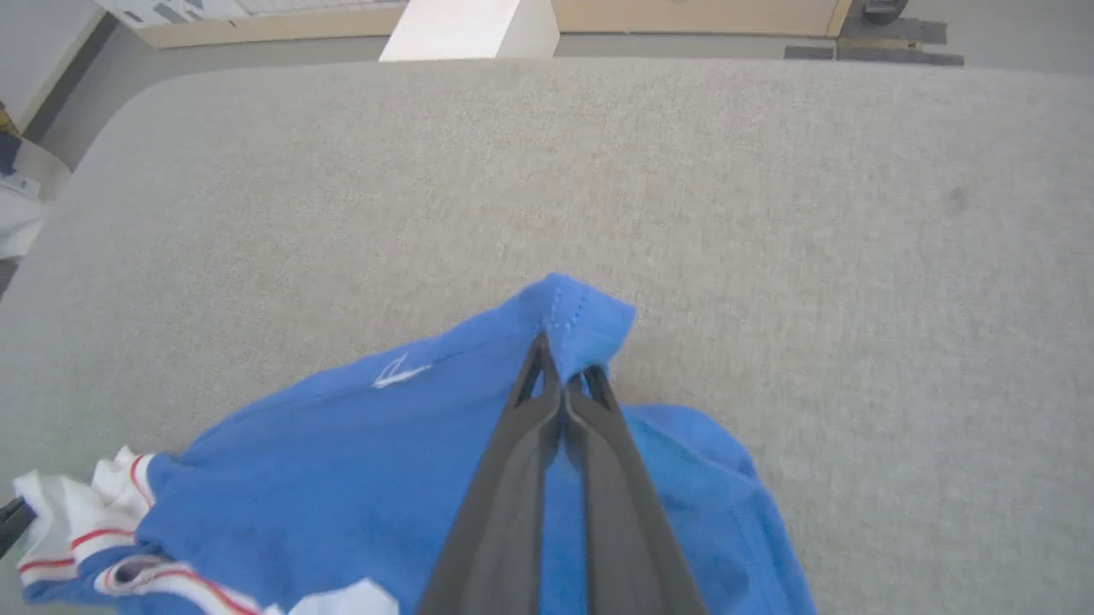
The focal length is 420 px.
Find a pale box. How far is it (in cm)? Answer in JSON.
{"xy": [467, 26], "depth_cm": 65.9}
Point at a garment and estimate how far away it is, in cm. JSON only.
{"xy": [342, 461], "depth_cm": 20.8}
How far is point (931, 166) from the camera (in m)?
0.200
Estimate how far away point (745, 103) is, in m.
0.240
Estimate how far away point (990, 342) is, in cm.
16.5
